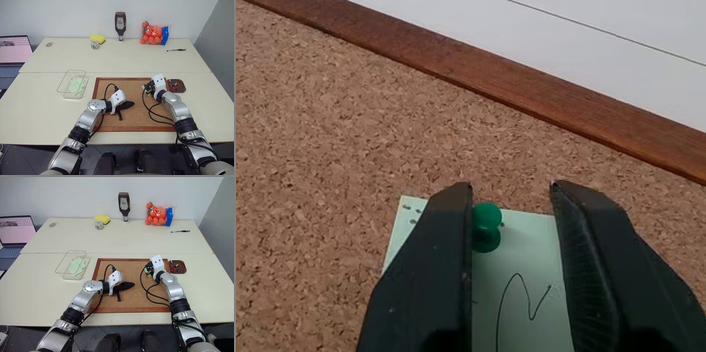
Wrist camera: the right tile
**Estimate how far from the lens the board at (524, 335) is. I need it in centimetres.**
Looks like 9 centimetres.

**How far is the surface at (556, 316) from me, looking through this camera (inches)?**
The depth is 4 inches.

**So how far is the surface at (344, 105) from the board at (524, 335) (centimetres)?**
It's about 8 centimetres.

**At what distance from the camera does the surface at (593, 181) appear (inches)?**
Maybe 5 inches.

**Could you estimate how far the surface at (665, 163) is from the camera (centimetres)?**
Estimated at 12 centimetres.

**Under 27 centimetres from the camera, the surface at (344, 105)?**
yes

